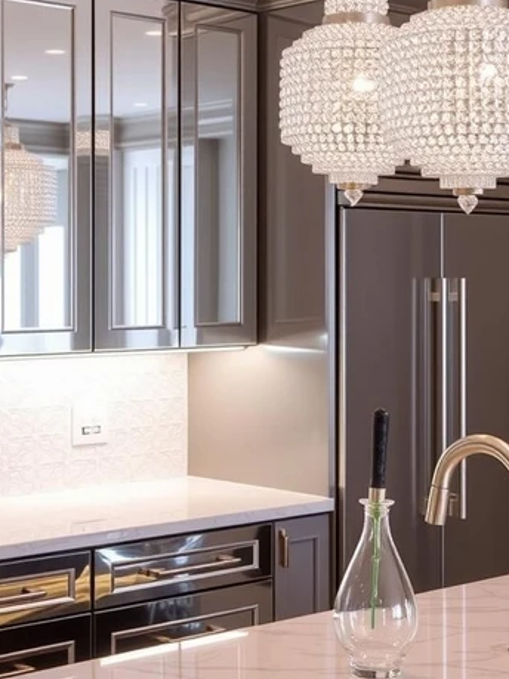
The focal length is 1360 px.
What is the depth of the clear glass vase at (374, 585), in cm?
189.8
